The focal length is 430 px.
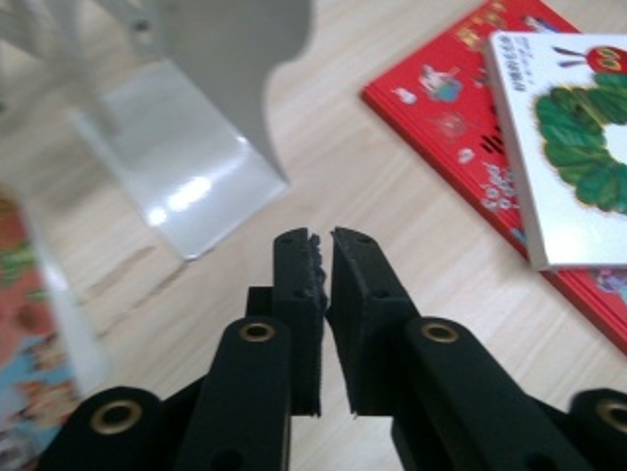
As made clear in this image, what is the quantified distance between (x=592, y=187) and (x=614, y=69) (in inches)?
4.09

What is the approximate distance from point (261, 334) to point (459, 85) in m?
0.29

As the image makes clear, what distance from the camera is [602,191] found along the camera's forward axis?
27.9 centimetres

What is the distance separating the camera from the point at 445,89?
1.023 feet

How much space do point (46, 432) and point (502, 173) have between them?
30.5 centimetres

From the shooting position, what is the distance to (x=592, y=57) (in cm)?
32.0

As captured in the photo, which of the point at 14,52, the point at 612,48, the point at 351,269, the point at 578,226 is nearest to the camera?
the point at 351,269

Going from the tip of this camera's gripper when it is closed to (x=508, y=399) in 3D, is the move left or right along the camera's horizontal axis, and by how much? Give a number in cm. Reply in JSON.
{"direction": "right", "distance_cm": 2.4}

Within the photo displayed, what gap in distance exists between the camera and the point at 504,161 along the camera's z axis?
296 millimetres

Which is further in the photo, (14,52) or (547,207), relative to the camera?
(14,52)

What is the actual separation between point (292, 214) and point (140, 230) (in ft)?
0.32

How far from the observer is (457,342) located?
7.1cm

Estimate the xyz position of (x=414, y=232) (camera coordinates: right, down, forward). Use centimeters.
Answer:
(6.5, -0.2, 28.3)

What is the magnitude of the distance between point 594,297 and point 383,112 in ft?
0.58

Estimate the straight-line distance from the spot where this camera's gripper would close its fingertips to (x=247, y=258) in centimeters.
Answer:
15.7

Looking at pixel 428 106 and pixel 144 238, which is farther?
pixel 428 106

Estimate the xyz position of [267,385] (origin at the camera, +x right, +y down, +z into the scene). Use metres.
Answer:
(-0.007, 0.021, 0.060)

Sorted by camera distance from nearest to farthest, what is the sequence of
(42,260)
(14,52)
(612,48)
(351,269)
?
(351,269), (42,260), (14,52), (612,48)

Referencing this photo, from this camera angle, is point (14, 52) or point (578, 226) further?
point (14, 52)

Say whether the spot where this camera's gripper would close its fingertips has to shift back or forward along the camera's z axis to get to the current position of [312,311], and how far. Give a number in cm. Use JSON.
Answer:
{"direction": "back", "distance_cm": 3.3}

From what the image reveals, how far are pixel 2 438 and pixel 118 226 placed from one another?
12.9cm

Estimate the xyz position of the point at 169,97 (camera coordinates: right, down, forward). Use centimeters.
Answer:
(-10.2, -9.8, 29.4)

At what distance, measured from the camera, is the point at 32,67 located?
293 millimetres

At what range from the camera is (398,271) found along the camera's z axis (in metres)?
0.27

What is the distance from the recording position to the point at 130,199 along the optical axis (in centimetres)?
26.8

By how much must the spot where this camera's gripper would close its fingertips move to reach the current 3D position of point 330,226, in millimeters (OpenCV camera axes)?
(9, -13, 164)

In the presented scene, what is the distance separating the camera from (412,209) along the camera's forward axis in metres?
0.29
